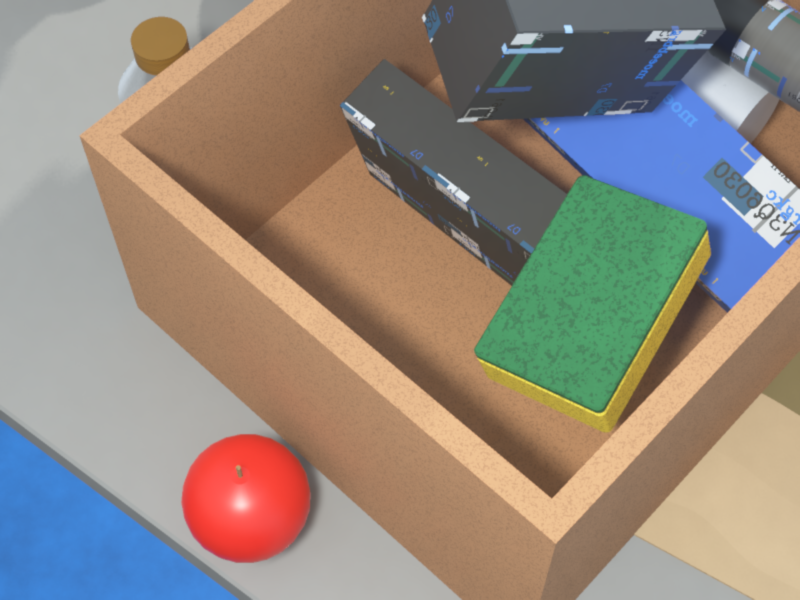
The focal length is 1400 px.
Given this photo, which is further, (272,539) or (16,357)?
(16,357)

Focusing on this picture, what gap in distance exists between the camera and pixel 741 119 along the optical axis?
811mm

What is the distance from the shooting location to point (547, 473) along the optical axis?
0.766 m

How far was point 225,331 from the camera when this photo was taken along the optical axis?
71.8 cm

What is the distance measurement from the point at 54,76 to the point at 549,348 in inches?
16.32

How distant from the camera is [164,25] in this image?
2.457 ft

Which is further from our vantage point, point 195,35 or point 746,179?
point 195,35

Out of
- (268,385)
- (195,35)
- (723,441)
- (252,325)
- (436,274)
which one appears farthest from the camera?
(195,35)

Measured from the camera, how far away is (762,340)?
0.661 metres

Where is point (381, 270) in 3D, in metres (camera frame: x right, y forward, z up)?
(-0.011, 0.830, 0.018)

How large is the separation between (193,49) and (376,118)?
0.388ft

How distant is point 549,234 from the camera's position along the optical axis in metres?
0.696

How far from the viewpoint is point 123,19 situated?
3.050ft

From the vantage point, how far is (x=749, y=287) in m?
0.751

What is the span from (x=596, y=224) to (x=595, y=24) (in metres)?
0.100

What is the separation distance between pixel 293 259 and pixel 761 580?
1.056ft

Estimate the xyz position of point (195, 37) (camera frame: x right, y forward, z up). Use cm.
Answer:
(-13.5, 92.2, 17.3)

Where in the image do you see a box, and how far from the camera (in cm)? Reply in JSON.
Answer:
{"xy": [565, 54], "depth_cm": 66.1}
